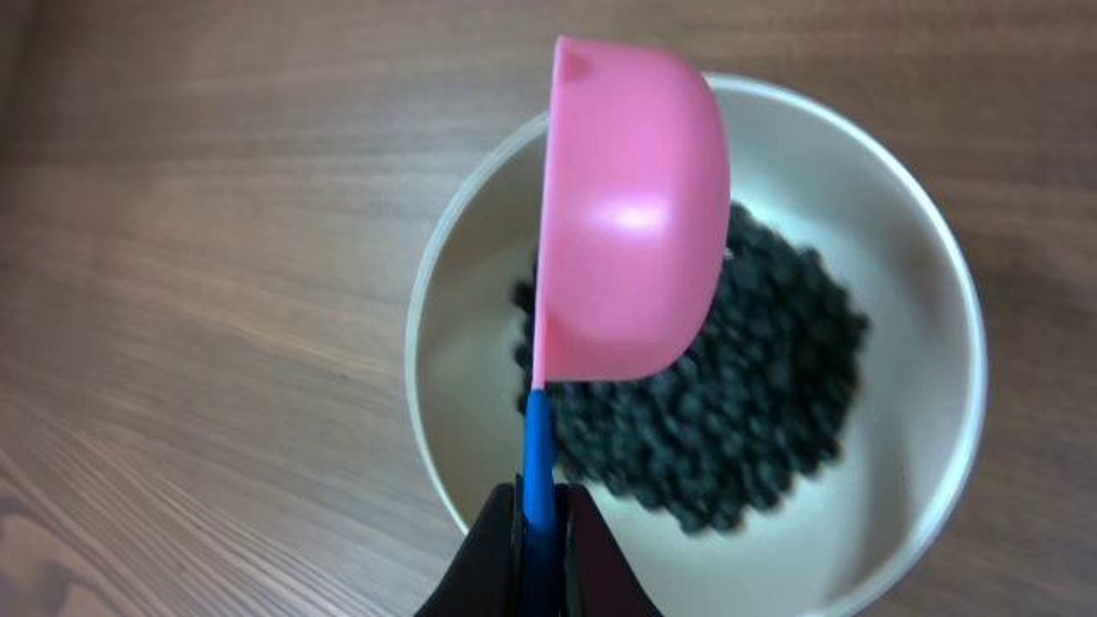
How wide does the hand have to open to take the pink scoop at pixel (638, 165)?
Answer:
~3.3 cm
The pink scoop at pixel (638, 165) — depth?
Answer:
~9.4 cm
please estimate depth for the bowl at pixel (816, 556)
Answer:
~16.0 cm
